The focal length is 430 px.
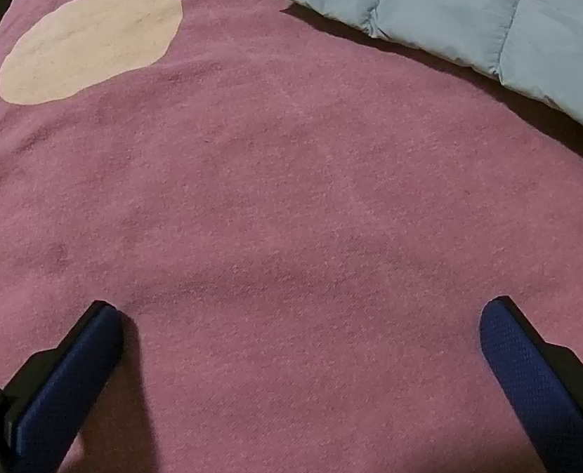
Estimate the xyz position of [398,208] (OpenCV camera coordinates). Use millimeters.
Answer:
(30, -7, 119)

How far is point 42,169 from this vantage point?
13.5 centimetres

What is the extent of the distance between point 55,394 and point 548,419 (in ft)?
0.331

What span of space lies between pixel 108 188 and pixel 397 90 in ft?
0.336

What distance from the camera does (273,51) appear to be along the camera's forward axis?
0.155m

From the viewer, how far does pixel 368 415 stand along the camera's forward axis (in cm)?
9.4

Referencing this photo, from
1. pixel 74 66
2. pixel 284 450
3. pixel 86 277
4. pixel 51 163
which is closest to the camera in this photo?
pixel 284 450

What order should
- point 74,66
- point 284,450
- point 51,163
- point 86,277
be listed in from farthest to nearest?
point 74,66, point 51,163, point 86,277, point 284,450

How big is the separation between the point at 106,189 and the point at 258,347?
0.070 metres

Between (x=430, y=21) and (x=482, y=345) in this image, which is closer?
(x=482, y=345)

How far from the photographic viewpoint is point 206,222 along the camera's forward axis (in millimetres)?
122

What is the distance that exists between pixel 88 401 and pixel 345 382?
62 millimetres

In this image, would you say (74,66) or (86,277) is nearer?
(86,277)

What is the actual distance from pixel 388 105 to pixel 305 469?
11.2cm

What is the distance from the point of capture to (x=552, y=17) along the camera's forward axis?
141 mm

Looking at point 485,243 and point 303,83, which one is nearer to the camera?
point 485,243

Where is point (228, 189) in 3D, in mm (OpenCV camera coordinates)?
(-19, -14, 126)

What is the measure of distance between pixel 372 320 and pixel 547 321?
0.155ft

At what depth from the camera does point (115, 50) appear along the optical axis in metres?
0.163

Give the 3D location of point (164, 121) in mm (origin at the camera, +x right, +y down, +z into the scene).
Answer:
(-44, -39, 141)

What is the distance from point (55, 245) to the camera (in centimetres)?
12.1

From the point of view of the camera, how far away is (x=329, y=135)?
0.436 ft

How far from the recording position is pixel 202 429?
0.095 meters
